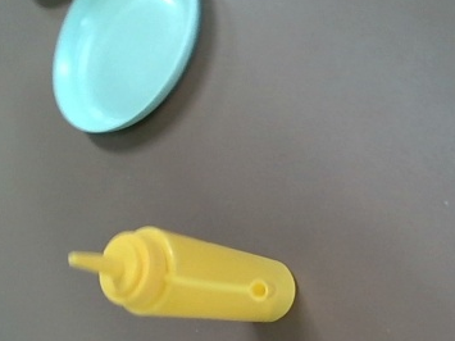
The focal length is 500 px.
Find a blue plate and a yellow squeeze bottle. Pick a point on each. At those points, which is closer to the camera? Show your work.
Blue plate: at (128, 33), depth ≈ 51.3 cm
Yellow squeeze bottle: at (157, 272), depth ≈ 25.1 cm
Comparison: 25.1 < 51.3
Closer to the camera: yellow squeeze bottle
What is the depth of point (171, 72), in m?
0.44
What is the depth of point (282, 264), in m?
0.38
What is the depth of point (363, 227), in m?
0.35
